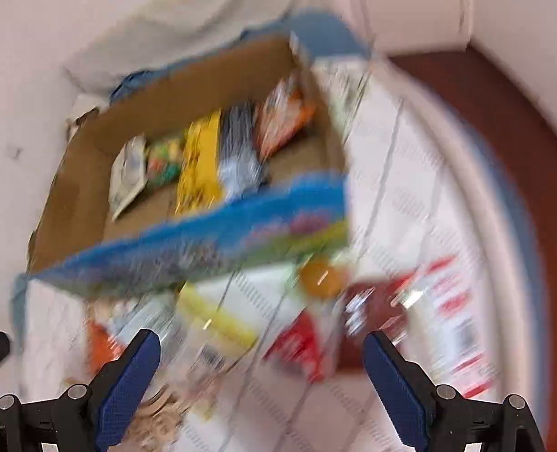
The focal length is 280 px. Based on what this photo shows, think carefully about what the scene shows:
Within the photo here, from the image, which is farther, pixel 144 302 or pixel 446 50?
pixel 446 50

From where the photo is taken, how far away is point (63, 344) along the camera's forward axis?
1.039ft

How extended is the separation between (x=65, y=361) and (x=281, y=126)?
455 millimetres

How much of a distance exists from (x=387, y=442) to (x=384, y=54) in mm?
1993

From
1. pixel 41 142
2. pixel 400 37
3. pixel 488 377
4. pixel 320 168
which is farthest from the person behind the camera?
pixel 400 37

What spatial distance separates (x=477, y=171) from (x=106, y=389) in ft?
1.020

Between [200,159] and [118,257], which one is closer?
[118,257]

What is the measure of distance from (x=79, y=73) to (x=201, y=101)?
1.525m

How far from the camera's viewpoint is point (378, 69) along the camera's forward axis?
349 mm

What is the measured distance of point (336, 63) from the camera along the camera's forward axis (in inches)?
14.85

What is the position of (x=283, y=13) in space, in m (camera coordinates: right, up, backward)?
(0.047, 1.112, -1.161)

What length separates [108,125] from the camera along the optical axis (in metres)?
0.339

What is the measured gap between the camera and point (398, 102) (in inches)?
11.48

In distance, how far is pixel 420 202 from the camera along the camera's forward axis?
23.4cm

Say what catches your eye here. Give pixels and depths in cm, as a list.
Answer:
- open cardboard box (80, 202): 31.3 cm
- grey grid (276, 448): 18.9 cm

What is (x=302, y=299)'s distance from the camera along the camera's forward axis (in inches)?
9.25

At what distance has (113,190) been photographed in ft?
1.072

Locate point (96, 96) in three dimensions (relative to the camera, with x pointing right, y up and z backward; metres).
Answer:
(-0.981, 0.750, -1.204)
